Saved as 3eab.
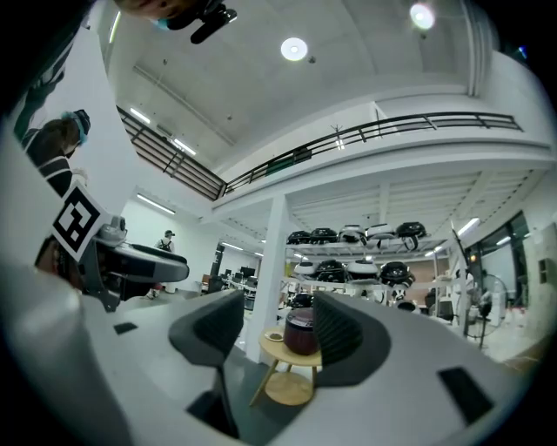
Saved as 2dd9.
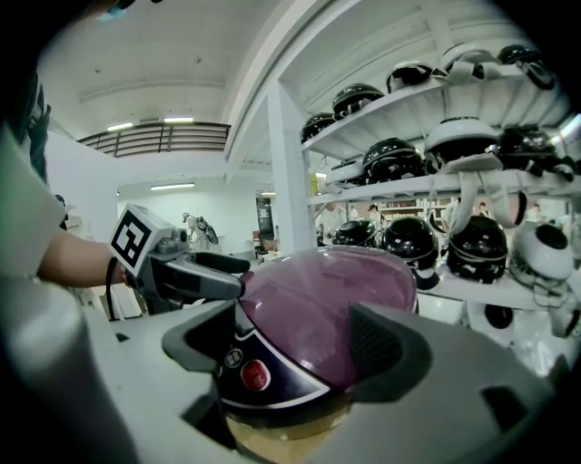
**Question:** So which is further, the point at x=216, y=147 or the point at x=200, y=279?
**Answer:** the point at x=216, y=147

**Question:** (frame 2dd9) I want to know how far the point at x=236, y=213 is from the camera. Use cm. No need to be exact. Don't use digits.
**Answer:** four hundred thirty centimetres

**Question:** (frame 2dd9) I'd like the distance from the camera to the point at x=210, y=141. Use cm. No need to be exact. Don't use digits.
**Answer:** two hundred sixty-six centimetres

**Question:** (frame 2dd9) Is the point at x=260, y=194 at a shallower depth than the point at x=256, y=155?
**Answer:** no

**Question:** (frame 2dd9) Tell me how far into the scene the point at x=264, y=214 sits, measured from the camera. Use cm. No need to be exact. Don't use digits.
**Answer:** five hundred seven centimetres

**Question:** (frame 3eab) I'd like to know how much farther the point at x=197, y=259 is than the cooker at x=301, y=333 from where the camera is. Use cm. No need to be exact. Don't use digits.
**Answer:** three hundred fifty-two centimetres

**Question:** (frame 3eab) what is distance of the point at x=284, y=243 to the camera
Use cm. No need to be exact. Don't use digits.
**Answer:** one hundred seventy-nine centimetres

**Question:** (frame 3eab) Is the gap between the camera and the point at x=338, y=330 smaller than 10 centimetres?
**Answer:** yes

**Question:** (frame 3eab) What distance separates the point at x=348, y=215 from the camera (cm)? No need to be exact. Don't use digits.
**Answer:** two hundred sixty-six centimetres

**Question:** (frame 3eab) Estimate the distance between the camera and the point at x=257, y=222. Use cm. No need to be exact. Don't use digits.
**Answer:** three hundred seventy-six centimetres

